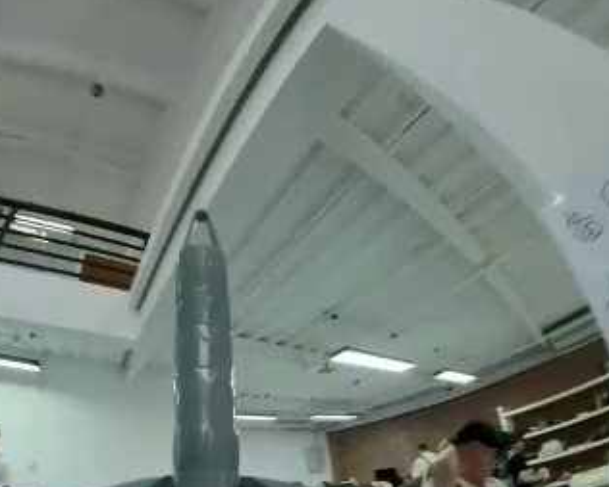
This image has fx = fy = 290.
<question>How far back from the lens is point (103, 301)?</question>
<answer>About 1.89 m.</answer>
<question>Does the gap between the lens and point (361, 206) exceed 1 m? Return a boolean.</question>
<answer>True</answer>
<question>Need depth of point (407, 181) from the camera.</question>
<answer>About 1.62 m.</answer>
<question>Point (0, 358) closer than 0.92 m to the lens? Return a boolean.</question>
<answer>False</answer>
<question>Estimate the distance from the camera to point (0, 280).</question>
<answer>About 1.40 m.</answer>
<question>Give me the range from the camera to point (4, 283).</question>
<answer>About 1.41 m.</answer>
